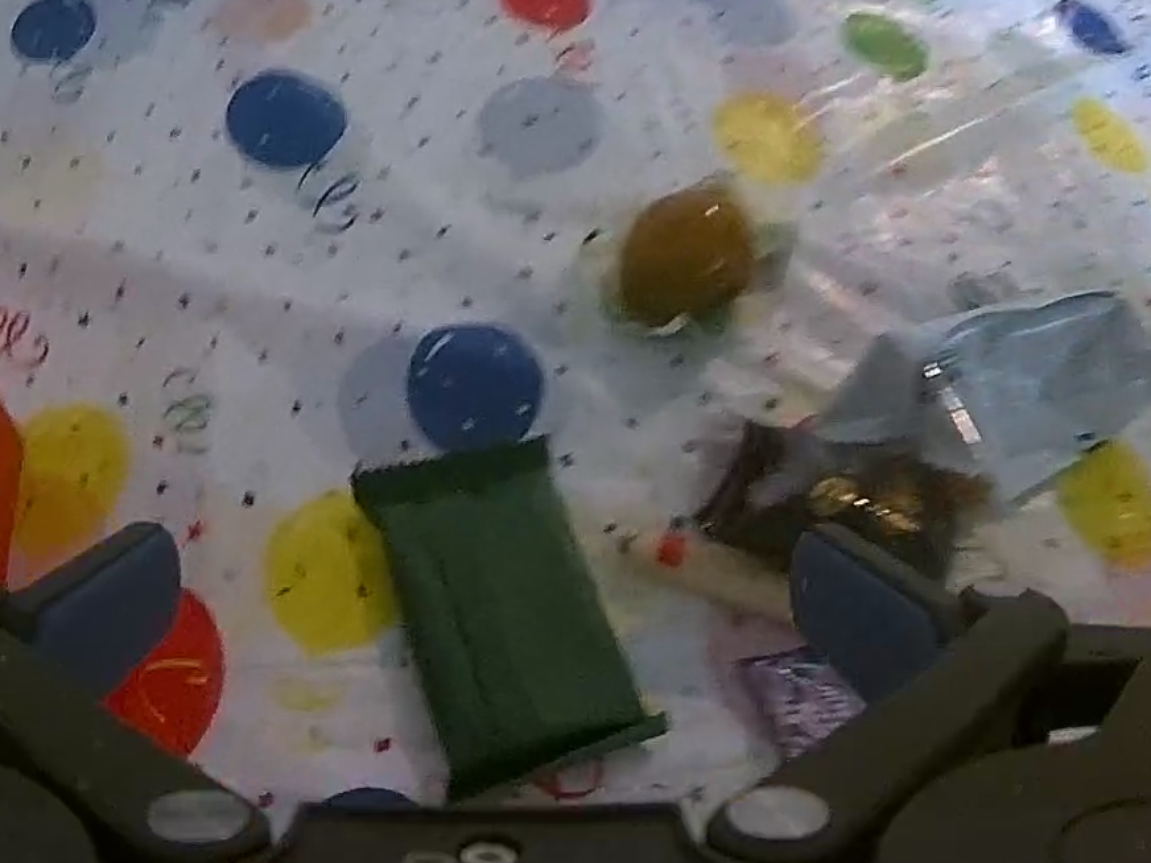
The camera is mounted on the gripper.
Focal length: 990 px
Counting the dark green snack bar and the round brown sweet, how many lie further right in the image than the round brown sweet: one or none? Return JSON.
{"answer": "none"}

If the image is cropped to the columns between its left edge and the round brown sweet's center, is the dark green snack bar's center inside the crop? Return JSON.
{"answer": "yes"}

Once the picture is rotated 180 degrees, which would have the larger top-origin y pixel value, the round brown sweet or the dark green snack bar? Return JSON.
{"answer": "the round brown sweet"}

